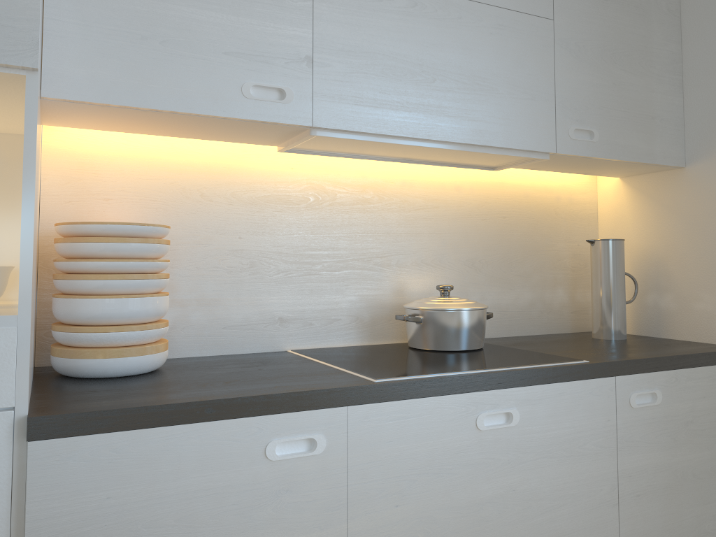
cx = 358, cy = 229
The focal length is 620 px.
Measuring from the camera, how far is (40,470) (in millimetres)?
1050

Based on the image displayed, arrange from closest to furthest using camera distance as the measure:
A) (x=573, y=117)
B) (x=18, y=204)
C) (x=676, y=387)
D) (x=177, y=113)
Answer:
(x=177, y=113), (x=18, y=204), (x=676, y=387), (x=573, y=117)

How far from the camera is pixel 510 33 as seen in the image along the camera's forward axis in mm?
1832

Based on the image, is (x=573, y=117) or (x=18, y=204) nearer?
(x=18, y=204)

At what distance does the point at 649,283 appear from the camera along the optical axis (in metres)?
2.27

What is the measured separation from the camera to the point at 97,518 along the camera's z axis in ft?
3.56

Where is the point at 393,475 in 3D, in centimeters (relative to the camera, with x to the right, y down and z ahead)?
(8, 54, 135)

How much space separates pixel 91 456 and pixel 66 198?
78 cm

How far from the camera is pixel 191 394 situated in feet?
4.04

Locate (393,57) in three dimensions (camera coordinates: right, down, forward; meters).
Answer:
(0.09, -0.46, 1.64)

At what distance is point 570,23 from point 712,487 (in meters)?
1.46

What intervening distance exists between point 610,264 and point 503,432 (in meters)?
0.95

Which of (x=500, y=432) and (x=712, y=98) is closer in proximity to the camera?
(x=500, y=432)

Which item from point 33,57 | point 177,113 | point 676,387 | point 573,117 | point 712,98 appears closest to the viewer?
point 33,57

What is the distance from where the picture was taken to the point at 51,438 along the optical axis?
1.06 meters

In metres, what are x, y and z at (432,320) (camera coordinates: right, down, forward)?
(0.22, 0.27, 1.83)

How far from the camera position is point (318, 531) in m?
1.27

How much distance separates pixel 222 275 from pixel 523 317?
1.14 meters

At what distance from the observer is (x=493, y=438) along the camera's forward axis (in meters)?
1.48

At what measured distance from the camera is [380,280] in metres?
2.03

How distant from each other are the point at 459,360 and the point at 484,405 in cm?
20

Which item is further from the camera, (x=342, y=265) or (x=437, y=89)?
(x=342, y=265)

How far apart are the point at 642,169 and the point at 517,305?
0.66 metres
